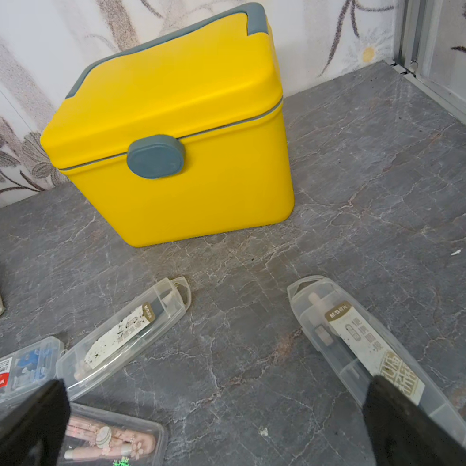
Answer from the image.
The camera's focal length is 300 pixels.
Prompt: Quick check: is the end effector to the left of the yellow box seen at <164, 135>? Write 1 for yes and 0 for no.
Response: 0

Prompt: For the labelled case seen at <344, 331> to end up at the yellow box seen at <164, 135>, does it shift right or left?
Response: left

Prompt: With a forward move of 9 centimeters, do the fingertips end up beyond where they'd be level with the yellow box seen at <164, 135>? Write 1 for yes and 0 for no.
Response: 0

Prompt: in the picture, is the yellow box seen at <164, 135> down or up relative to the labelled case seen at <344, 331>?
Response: up

